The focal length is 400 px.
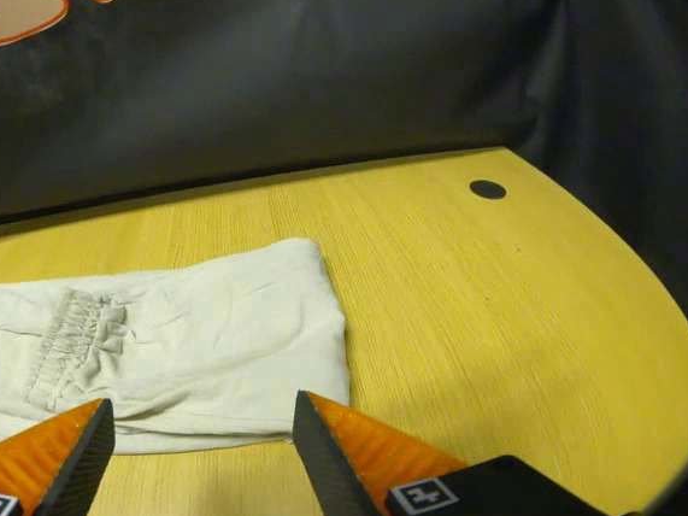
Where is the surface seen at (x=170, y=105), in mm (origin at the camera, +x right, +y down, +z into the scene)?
(-197, -213, 400)

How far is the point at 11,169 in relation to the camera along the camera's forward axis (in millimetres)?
359

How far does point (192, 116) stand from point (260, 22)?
6.28 inches

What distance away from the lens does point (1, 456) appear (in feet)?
0.21

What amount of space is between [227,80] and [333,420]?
0.42 metres

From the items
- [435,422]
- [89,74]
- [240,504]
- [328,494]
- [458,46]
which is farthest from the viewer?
[458,46]

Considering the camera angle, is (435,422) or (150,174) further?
(150,174)

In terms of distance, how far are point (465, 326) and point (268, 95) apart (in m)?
0.35

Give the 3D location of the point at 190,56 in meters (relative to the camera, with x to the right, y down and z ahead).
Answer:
(-0.160, -0.275, 0.375)

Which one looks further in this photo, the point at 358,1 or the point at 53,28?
the point at 358,1

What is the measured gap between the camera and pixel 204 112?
1.360 feet

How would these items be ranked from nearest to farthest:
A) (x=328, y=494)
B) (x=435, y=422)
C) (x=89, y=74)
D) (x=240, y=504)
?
(x=328, y=494)
(x=240, y=504)
(x=435, y=422)
(x=89, y=74)

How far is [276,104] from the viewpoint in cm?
43.1

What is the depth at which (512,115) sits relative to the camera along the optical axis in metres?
0.55

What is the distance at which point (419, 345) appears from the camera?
29.0 centimetres

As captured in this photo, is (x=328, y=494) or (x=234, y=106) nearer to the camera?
(x=328, y=494)

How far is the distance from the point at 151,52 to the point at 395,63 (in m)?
0.30

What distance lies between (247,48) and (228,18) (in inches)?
1.94

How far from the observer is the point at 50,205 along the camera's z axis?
1.380 ft

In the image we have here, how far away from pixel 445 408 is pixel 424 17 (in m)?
0.48

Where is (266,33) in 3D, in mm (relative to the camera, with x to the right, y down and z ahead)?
(-65, -294, 375)

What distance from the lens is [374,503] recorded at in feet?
0.26

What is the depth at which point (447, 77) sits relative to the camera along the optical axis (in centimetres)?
47.1
